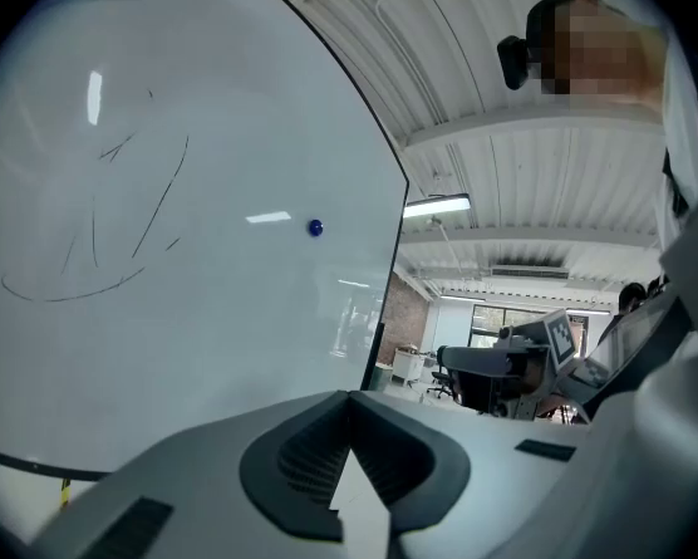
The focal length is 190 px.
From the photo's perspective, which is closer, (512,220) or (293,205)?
(293,205)

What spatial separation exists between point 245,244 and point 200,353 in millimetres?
170

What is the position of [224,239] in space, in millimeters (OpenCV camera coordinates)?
(-173, -58, 235)

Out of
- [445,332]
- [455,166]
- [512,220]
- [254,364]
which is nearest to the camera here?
[254,364]

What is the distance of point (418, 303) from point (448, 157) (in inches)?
166.47

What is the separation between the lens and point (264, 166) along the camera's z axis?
0.270 m

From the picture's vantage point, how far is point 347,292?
48.0 centimetres

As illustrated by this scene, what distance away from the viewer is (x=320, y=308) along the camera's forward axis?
40.6cm

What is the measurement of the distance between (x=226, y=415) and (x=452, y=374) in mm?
351

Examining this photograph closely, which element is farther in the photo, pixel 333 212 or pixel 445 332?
pixel 445 332

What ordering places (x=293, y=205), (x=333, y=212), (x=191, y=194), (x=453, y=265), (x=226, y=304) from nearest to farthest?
1. (x=191, y=194)
2. (x=226, y=304)
3. (x=293, y=205)
4. (x=333, y=212)
5. (x=453, y=265)

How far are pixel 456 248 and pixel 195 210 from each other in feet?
13.257

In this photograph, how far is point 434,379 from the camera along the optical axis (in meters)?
4.383

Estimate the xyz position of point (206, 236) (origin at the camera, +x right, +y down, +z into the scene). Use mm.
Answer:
(-187, -59, 214)

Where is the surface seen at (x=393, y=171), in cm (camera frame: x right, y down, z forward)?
(16.6, -40.8, 65.9)

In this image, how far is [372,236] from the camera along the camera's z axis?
56.0 centimetres

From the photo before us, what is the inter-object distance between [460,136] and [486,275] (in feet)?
9.935

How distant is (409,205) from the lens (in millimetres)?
2203

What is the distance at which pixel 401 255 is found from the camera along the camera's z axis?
14.448 ft

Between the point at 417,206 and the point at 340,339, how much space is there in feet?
7.079

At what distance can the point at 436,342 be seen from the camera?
16.676ft

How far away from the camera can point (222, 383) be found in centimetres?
23.3
